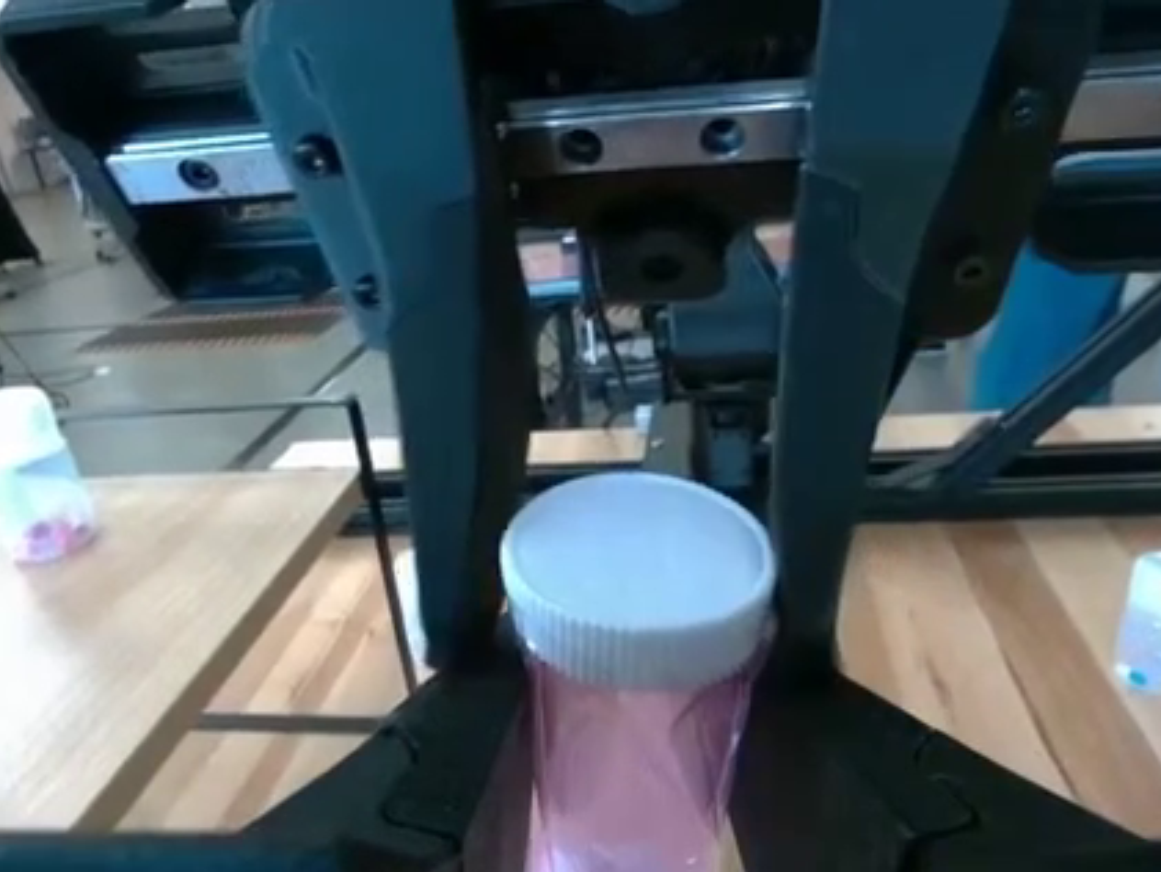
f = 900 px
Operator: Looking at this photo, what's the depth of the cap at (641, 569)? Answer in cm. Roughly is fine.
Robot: 9 centimeters
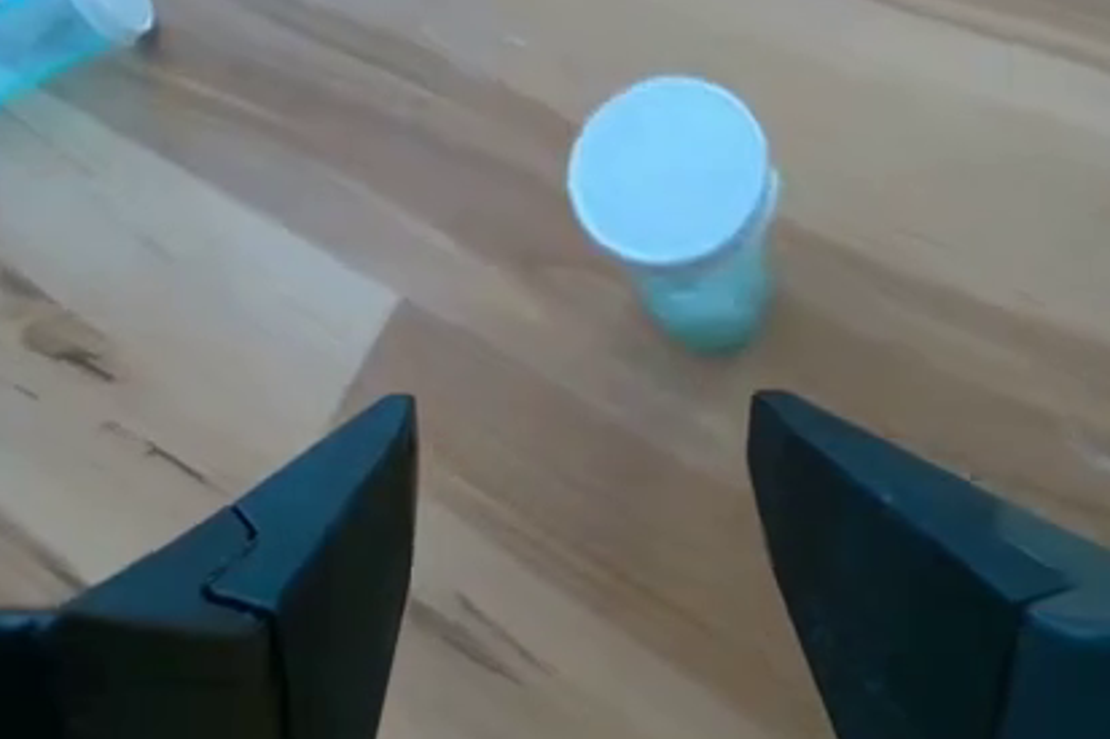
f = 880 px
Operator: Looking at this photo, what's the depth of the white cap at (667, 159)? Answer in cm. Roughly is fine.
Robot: 11 centimeters
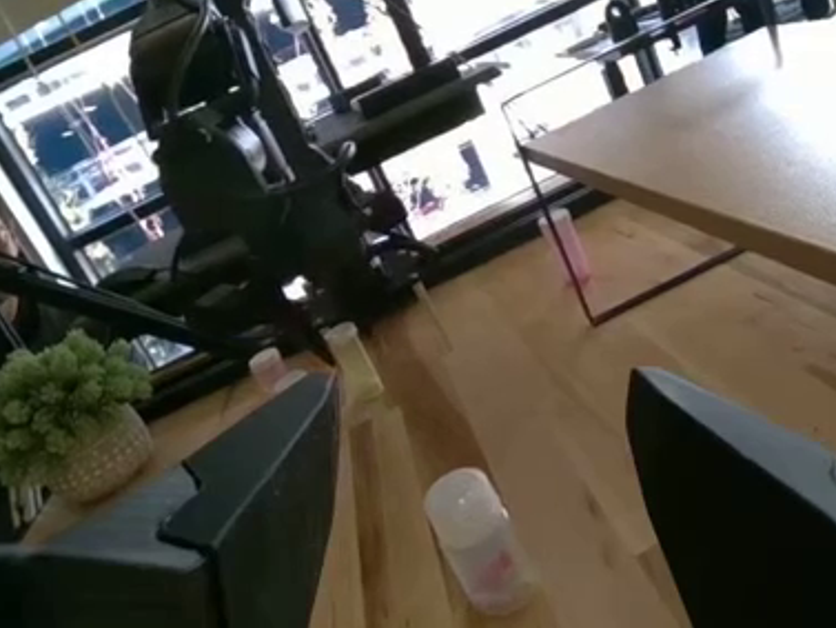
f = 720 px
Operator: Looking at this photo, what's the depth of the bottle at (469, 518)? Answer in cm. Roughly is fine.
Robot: 32 centimeters
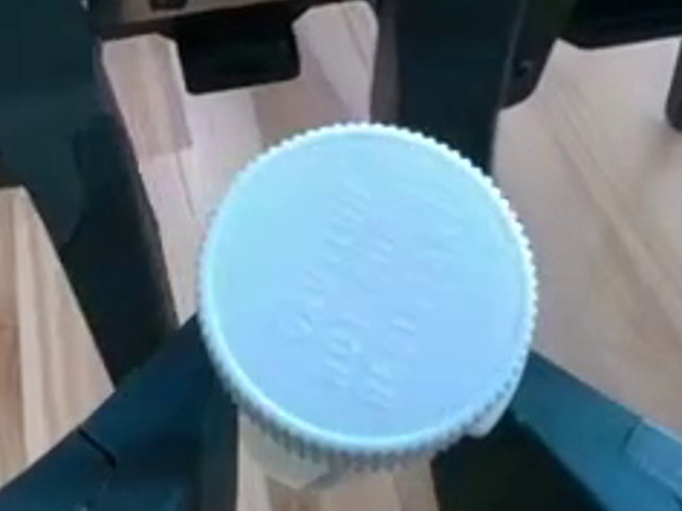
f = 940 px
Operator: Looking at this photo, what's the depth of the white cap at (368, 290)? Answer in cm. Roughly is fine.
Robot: 7 centimeters
